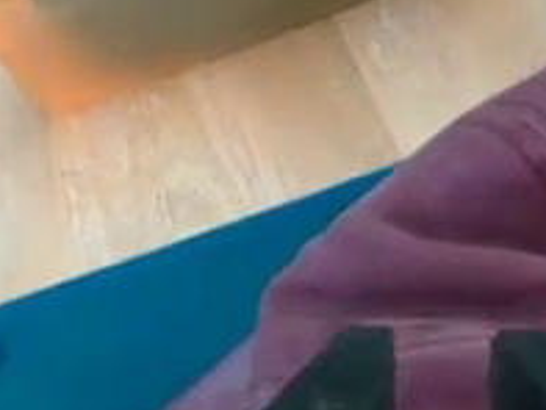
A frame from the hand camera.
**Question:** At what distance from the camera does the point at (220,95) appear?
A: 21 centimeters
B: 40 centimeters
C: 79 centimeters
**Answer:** B

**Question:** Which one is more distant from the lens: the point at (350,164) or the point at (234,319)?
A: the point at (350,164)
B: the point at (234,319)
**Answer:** A

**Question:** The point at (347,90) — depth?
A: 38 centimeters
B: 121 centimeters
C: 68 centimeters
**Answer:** A

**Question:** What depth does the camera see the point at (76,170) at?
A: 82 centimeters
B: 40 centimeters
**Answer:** B

